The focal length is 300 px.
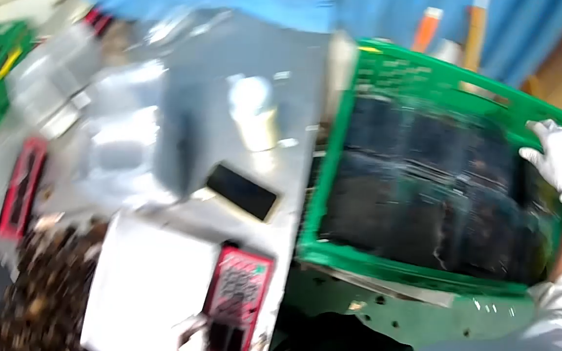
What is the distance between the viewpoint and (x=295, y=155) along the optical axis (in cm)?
65.1

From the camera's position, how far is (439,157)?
53.8 cm

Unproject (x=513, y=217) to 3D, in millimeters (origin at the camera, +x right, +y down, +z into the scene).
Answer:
(486, 104, 491)

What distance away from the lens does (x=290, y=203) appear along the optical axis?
1.992 ft

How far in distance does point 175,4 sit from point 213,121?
0.49m

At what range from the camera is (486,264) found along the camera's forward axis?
18.08 inches

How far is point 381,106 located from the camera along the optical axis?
605mm

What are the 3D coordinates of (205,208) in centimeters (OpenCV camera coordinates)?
(-16.0, 7.4, 63.1)

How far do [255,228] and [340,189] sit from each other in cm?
19.5

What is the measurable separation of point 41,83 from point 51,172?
0.26m

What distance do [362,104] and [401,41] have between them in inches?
15.36

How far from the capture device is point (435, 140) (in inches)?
21.74

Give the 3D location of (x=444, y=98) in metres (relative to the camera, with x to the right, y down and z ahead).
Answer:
(0.372, -0.164, 0.593)

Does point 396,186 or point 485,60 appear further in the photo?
point 485,60

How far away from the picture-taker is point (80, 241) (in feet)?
1.96

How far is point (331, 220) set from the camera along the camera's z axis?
514 millimetres

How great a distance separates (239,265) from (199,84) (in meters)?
0.50

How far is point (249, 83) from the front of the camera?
50.0cm

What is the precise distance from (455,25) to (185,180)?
0.90m
